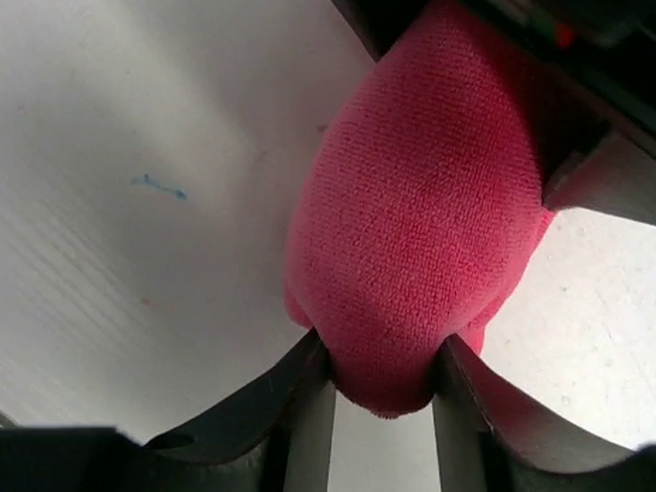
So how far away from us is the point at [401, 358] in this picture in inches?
about 4.9 in
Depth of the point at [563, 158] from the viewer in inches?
about 4.4 in
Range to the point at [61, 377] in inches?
about 7.1 in
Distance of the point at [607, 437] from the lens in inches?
about 9.2 in
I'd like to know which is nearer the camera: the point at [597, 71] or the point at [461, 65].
the point at [597, 71]
